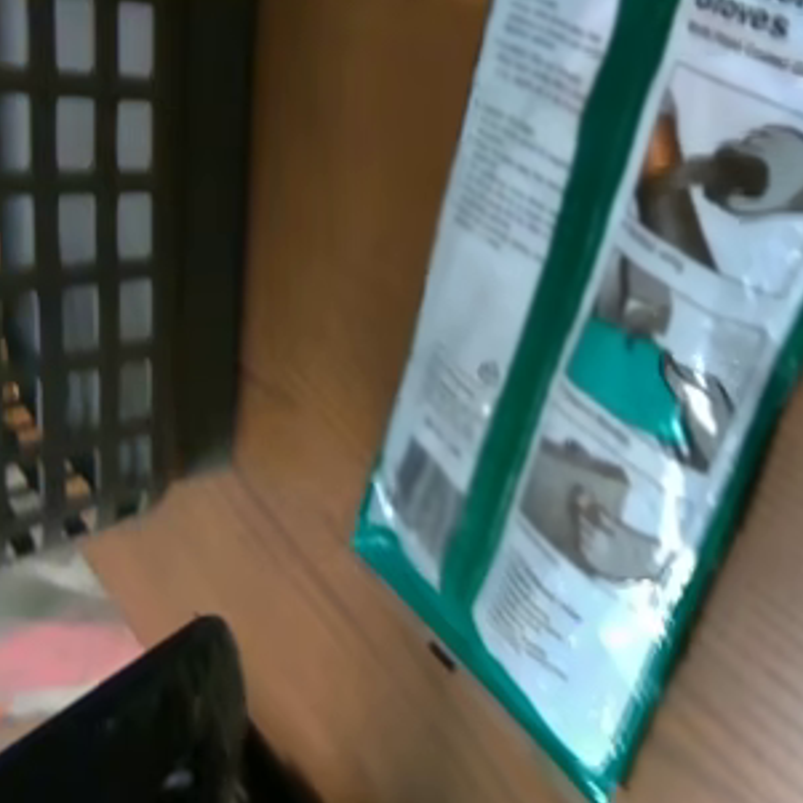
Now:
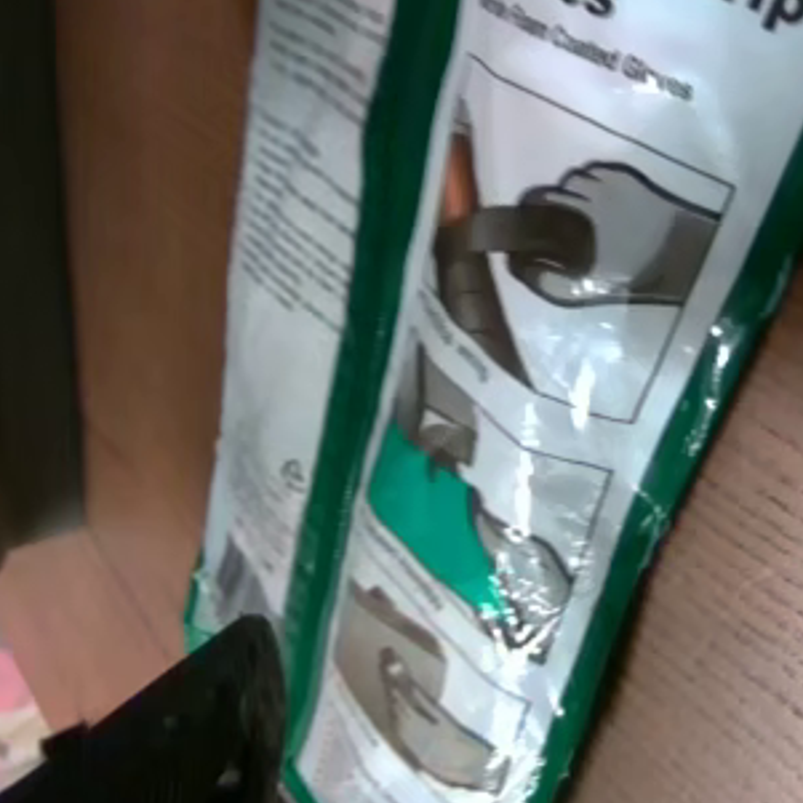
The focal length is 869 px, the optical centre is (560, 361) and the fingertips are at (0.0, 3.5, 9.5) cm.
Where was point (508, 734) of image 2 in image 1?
[674, 532]
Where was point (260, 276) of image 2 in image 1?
[471, 225]
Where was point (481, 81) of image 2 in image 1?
[686, 78]
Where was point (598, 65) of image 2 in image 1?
[775, 66]
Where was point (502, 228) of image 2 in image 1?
[702, 168]
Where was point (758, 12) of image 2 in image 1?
out of view
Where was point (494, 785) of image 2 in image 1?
[659, 574]
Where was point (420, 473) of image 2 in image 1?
[619, 346]
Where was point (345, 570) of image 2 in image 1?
[537, 436]
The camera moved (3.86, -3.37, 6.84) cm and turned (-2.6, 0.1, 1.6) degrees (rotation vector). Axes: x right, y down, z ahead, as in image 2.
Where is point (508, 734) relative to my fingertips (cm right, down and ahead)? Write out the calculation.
Same point in image 1: (674, 532)
Lens distortion: small
Corrected for the turn = (674, 532) rotated by (2.6, -0.1, -1.6) degrees = (676, 488)
Disparity in y = 488 - 734 = -246 px
Pixels from centre = 488 - 361 = 127 px
Depth = (focal length · move down - pixels from centre · move ahead) / disparity = (869 · (-3.37) - 127 · 6.84) / (-246) = (-2928.53 - 868.68) / (-246) = -3797.21 / (-246) = 15.4 cm
Right of the camera = (x - centre x) · depth / focal length = (508 - 560) · 15.4 / 869 = -0.9 cm
Down from the camera = (y - centre y) · depth / focal length = (734 - 361) · 15.4 / 869 = 6.6 cm
From the fingertips = (right, down, depth) - fingertips = (-0.9, 6.6, 15.4) - (0.0, 3.5, 9.5) = (-0.9, 3.1, 5.9) cm
Between the fingers? no
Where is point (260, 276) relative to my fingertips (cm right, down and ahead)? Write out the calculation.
Same point in image 1: (471, 225)
Lens distortion: small
Corrected for the turn = (471, 225) rotated by (2.6, -0.1, -1.6) degrees = (464, 187)
Disparity in x = 464 - 260 = 204 px
Pixels from centre = 464 - 560 = -96 px
Depth = (focal length · move right - pixels from centre · move ahead) / disparity = (869 · 3.86 - (-96) · 6.84) / 204 = (3354.34 - (-656.64)) / 204 = 4010.98 / 204 = 19.7 cm
Right of the camera = (x - centre x) · depth / focal length = (260 - 560) · 19.7 / 869 = -6.8 cm
Down from the camera = (y - centre y) · depth / focal length = (276 - 361) · 19.7 / 869 = -1.9 cm
From the fingertips = (right, down, depth) - fingertips = (-6.8, -1.9, 19.7) - (0.0, 3.5, 9.5) = (-6.8, -5.4, 10.2) cm
Between the fingers? no
